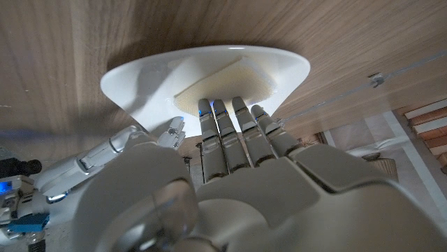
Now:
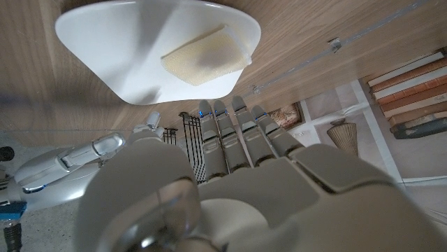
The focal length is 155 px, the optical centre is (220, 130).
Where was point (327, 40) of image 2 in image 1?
[367, 75]
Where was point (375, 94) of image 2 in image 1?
[415, 127]
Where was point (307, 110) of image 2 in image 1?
[333, 142]
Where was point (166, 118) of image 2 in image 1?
[182, 148]
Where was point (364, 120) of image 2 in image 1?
[404, 156]
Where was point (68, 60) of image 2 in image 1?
[94, 100]
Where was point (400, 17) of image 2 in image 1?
out of view
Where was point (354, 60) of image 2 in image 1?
[392, 93]
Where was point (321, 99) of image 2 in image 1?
[348, 130]
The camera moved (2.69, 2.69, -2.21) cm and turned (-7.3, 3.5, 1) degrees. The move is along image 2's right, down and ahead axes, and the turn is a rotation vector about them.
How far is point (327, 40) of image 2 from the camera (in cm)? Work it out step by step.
Same point in image 1: (367, 75)
Lens distortion: small, but non-square pixels can throw off triangulation
Depth ≈ 24.9 cm
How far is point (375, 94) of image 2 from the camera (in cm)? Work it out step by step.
Same point in image 1: (415, 127)
Lens distortion: small
Without the rotation = (415, 127) rotated by (7.3, -3.5, -1) degrees = (394, 105)
Parallax in x = 394 − 375 = 19 px
Pixels from centre = 394 − 220 = 174 px
Depth = (focal length × move right − pixels from centre × move ahead) / parallax = (155 × 2.69 − 174 × (-2.21)) / 19 = (416.95 − (-384.54)) / 19 = 801.49 / 19 = 42.2 cm
